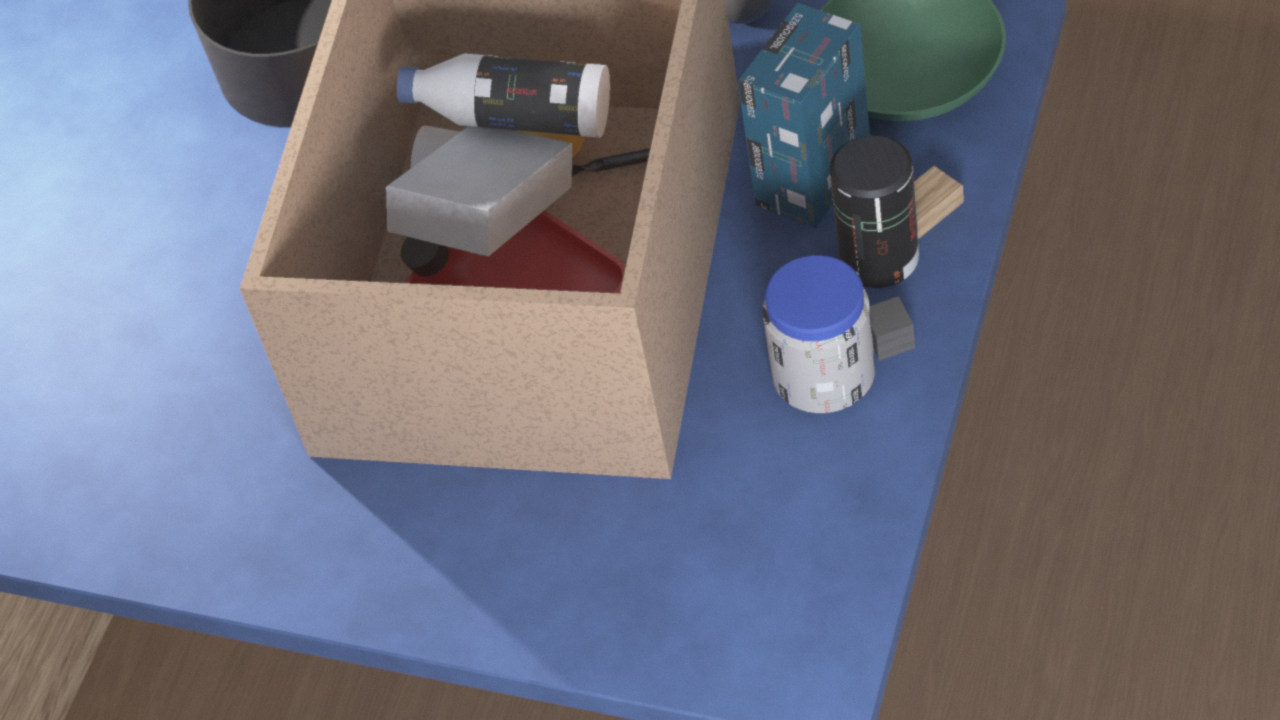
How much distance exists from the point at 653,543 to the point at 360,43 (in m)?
0.49

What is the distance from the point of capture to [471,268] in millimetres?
2110

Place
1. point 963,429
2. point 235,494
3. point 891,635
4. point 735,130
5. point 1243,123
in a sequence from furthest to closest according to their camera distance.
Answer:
point 1243,123 > point 963,429 > point 735,130 > point 235,494 > point 891,635

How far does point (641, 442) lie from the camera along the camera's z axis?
196.0cm

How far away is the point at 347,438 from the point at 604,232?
0.30m

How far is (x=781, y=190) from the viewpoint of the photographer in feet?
6.94

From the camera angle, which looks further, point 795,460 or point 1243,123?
point 1243,123

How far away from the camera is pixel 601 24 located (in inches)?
84.86

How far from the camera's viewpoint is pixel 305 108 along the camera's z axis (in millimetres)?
1983

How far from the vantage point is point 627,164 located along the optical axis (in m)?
2.19

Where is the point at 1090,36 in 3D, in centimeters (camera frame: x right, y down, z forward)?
(58.3, -41.9, 327.3)

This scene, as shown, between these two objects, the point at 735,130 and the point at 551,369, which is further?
the point at 735,130

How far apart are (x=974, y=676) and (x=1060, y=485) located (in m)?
0.27

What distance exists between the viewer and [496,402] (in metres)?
1.95

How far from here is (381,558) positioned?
1987 mm

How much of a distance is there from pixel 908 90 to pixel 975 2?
0.10m

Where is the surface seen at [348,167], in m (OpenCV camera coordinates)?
(-0.240, -0.158, 2.078)

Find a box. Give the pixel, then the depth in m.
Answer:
[803, 110], 2.016 m
